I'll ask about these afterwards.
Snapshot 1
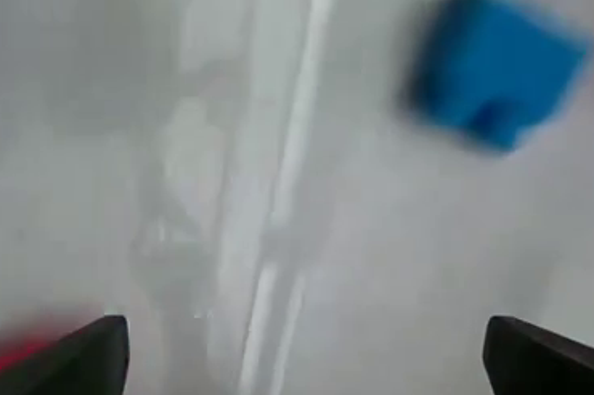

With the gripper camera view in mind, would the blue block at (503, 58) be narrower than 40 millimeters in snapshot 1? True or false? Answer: False
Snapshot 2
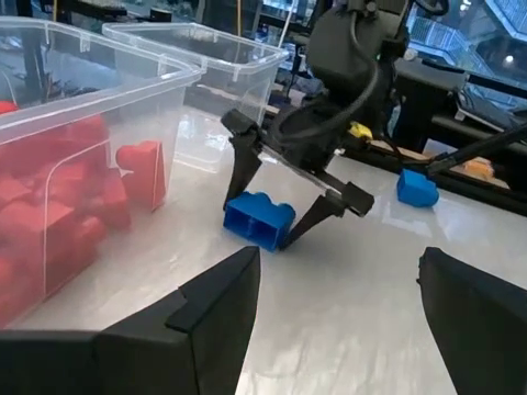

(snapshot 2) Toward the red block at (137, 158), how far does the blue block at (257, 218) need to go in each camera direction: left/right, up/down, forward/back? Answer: Left by 102 millimeters, then up by 55 millimeters, then back by 43 millimeters
